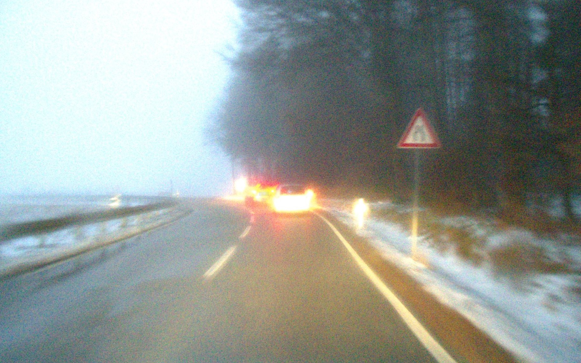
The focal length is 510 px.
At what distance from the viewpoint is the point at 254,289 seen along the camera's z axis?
24.3ft

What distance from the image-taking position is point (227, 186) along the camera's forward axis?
5373 centimetres

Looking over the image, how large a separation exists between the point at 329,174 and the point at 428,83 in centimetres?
2146

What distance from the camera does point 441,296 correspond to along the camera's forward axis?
6757mm

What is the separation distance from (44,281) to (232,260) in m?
3.60

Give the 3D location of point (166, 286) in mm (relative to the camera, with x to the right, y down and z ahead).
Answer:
(-1840, 1482, 7629)

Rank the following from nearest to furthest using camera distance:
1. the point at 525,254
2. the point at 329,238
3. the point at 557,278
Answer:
the point at 557,278, the point at 525,254, the point at 329,238

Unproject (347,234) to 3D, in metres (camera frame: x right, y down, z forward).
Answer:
(1.71, 1.50, 15.18)

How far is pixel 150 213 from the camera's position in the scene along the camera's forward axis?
21.5 m

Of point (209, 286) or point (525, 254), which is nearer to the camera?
point (209, 286)

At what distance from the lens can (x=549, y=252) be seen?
9.88 m

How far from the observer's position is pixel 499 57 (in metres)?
16.6

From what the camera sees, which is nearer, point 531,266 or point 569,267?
point 569,267

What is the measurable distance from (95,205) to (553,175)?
13.0 metres

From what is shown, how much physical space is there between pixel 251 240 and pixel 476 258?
18.5ft

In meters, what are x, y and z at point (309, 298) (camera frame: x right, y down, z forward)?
(0.25, 1.49, 6.84)

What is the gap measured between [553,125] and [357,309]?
6.19 m

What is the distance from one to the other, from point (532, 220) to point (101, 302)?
398 inches

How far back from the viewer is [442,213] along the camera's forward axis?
19759 mm

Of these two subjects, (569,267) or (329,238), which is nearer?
(569,267)

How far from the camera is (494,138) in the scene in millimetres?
15657

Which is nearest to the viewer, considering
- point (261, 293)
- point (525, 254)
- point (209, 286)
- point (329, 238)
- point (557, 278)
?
point (261, 293)

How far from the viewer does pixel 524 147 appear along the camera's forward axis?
1461 cm
